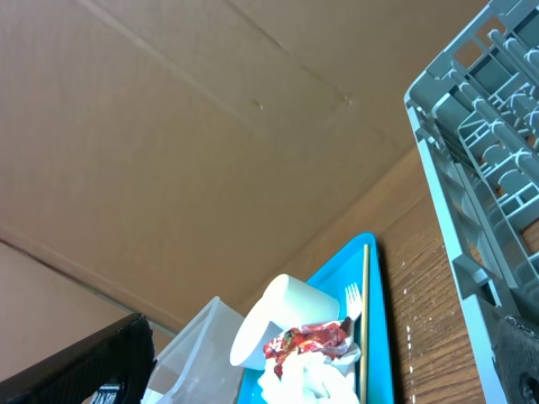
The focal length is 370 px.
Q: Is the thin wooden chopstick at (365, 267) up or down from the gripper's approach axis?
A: It's down in the gripper's frame.
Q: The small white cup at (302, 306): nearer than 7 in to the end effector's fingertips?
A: no
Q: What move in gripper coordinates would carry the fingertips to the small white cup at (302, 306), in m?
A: The gripper should go 0.028 m to the left, 0.239 m down and 0.287 m forward.
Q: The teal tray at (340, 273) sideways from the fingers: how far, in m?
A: Roughly 0.023 m to the right.
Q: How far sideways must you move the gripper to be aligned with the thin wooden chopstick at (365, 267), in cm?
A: Should be 5.1 cm to the right.
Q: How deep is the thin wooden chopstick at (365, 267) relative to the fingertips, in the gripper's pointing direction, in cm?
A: I'd say 31.4 cm.
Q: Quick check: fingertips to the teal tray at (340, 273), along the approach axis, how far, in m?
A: About 0.372 m, forward only.
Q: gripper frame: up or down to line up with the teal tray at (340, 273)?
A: To aim directly at the teal tray at (340, 273), the end effector must shift, in its own frame, down.
